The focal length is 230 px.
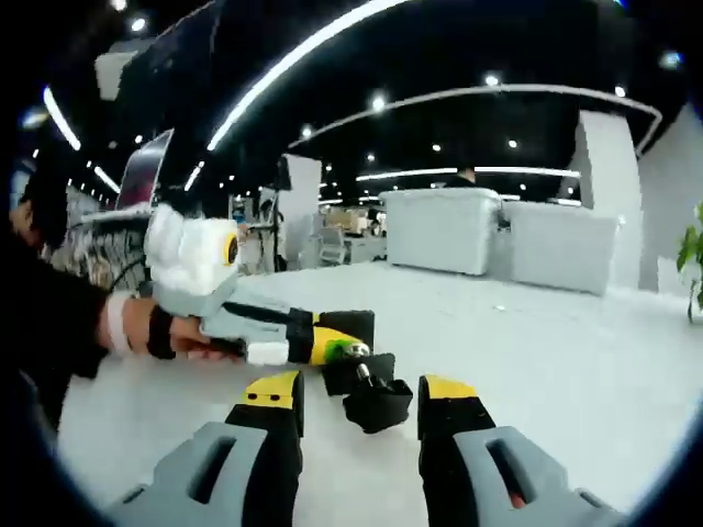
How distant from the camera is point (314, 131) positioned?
3505mm

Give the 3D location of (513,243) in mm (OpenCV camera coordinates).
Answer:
(447, -64, 578)

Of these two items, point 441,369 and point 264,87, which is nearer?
point 441,369

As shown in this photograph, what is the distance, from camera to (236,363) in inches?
6.90

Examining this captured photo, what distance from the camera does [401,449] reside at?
0.323ft

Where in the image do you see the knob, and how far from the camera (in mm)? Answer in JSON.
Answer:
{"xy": [379, 405], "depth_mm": 95}

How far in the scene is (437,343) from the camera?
238 mm

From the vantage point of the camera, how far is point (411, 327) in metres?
0.28

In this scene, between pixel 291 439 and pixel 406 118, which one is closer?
pixel 291 439

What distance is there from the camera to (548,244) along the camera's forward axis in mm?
487

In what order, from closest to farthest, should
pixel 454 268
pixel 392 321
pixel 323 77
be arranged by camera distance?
pixel 392 321 < pixel 454 268 < pixel 323 77

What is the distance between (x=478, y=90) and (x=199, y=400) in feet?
10.38

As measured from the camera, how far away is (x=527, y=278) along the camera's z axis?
0.56 meters

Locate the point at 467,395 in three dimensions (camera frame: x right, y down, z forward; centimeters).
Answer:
(4.1, 5.1, 7.3)

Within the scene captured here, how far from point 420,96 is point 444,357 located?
3178 mm

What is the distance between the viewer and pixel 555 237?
46.8 centimetres

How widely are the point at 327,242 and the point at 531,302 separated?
3.05m

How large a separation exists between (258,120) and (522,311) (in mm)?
4204
